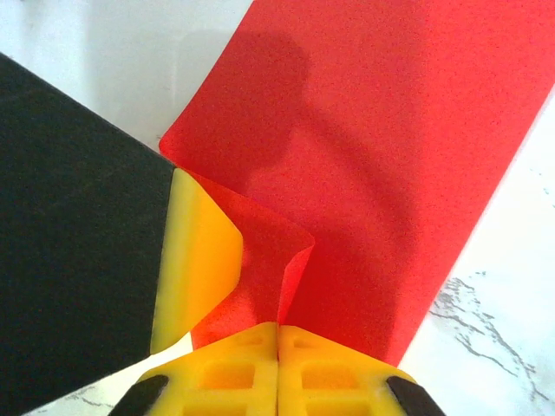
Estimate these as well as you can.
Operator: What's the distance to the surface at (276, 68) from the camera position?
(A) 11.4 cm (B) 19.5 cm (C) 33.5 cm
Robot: A
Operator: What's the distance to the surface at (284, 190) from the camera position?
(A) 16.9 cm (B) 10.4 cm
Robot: B
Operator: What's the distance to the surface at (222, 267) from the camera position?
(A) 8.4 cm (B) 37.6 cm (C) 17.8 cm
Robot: A
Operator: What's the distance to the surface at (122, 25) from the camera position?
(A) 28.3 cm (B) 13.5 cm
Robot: B
